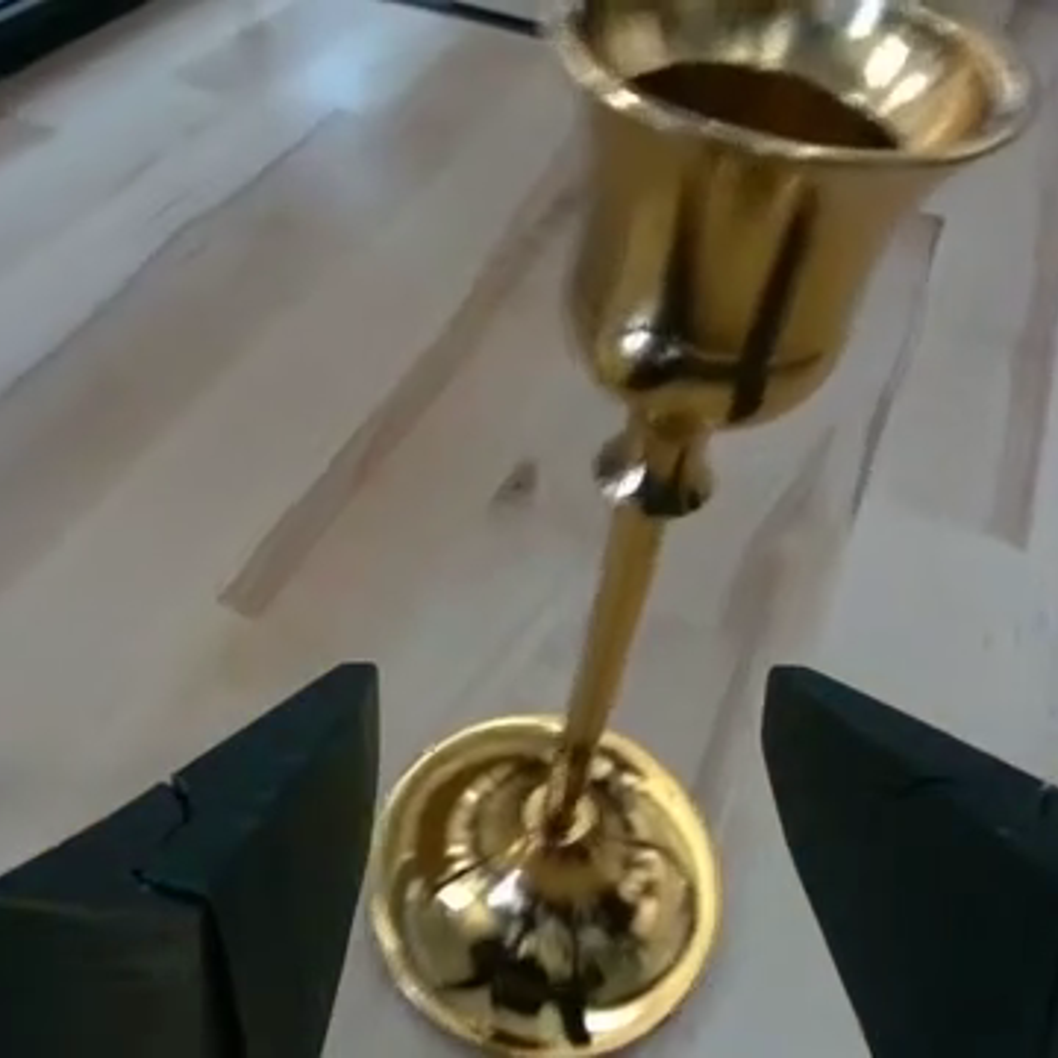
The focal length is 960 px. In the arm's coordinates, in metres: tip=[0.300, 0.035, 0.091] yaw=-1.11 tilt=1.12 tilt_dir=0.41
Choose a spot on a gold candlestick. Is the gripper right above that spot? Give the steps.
Gold candlestick: pixel (571, 886)
Going straight down, the gripper lands at: (504, 963)
Error right in the image: about 0.012 m
Error up in the image: about 0.013 m
Image right, in the arm's axes = (cos(yaw), sin(yaw)) = (cos(-1.11), sin(-1.11)) = (0.445, -0.896)
Image up, in the arm's axes = (-sin(yaw), cos(yaw)) = (0.896, 0.445)
Move = error right * image right + error up * image up = 0.012 * (0.445, -0.896) + 0.013 * (0.896, 0.445) = (0.017, -0.005) m
Goal = tip + move = (0.300, 0.035) + (0.017, -0.005) = (0.317, 0.030) m
Length of the move = sqrt(0.017^2 + (-0.005)^2) = 0.018 m
Lined up (within 0.02 m)? 0.018 < 0.02, so yes
